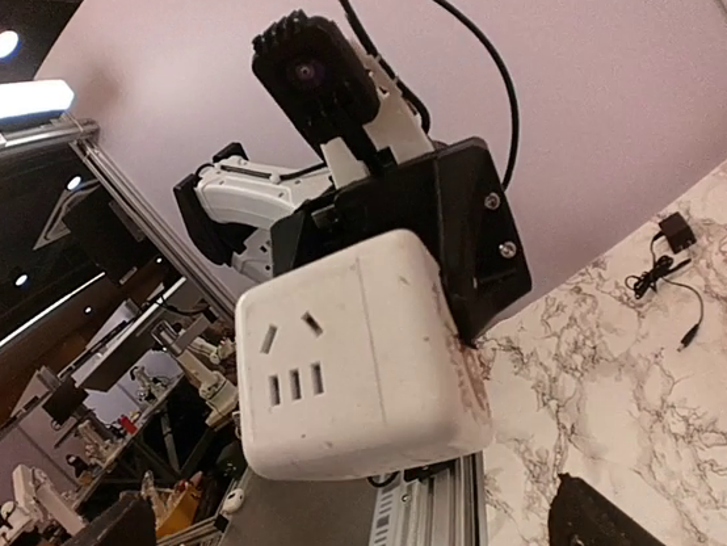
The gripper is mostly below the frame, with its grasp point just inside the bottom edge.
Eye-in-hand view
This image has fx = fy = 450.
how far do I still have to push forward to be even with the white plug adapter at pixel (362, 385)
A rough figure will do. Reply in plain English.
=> I'd say 2 centimeters.
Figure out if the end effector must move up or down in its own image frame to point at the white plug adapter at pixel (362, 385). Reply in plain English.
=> The answer is up.
